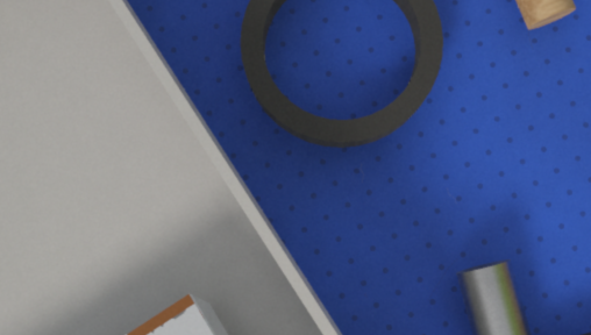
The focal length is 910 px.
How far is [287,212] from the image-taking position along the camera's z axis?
452 millimetres

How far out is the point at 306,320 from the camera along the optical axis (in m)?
0.445

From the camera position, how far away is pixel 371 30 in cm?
45.9

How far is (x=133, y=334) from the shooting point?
0.407 m

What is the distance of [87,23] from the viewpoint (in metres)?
0.459

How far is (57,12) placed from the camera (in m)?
0.459

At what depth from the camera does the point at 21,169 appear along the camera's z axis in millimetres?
453

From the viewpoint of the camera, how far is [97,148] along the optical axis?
45.3cm

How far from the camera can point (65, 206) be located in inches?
17.75
